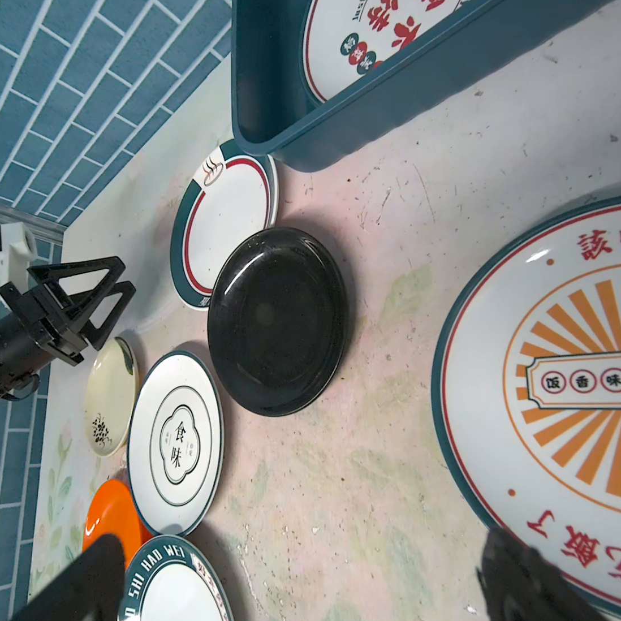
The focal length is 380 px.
if the hand moves 0.46 m straight ahead, does it still fall short of the black plate located at (277, 310)
Answer:
no
Sighting down the gripper, is the black plate located at (277, 310) within 0.033 m of that line?
Answer:
no
